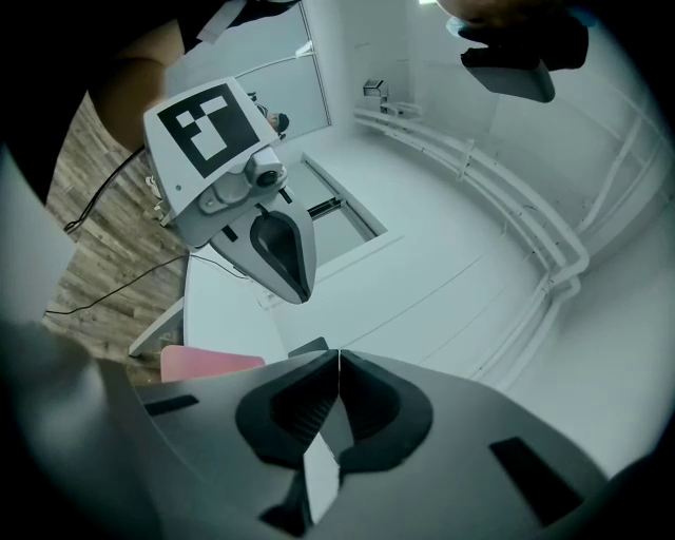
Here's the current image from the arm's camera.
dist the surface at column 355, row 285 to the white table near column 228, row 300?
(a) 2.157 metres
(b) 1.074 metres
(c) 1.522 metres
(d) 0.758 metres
d
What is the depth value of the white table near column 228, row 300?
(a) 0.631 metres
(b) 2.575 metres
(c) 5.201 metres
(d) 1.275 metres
a
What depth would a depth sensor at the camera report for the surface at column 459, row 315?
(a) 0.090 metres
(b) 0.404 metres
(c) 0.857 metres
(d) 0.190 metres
c
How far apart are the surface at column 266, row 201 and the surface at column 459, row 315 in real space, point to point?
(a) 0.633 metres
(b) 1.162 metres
b
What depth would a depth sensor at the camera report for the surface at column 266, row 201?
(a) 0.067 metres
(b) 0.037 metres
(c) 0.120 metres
c
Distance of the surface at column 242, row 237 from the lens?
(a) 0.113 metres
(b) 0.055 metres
a
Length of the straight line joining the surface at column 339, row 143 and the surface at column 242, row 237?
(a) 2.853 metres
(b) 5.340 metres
a
